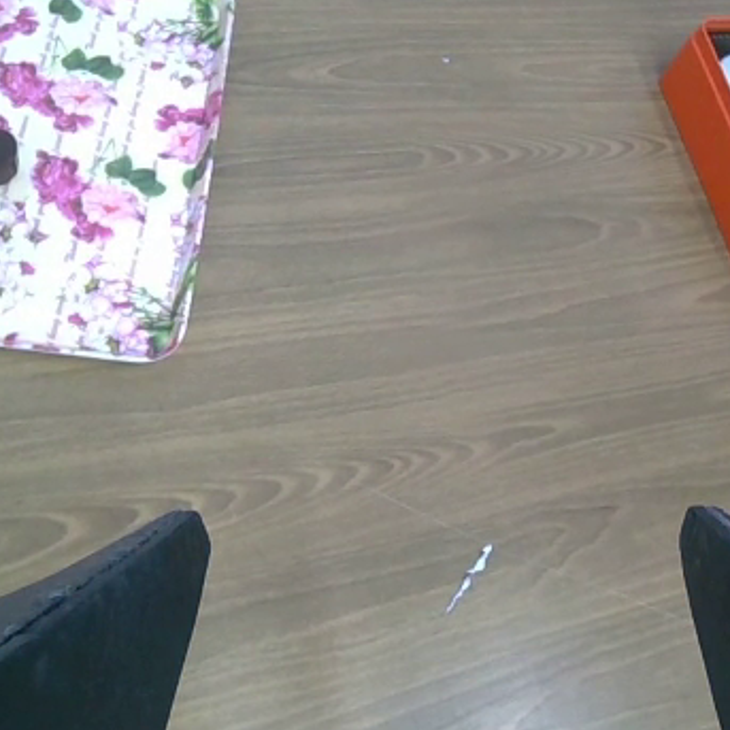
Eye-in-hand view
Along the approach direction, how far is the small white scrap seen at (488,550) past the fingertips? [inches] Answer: 6.8 in
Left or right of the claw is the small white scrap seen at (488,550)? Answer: Right
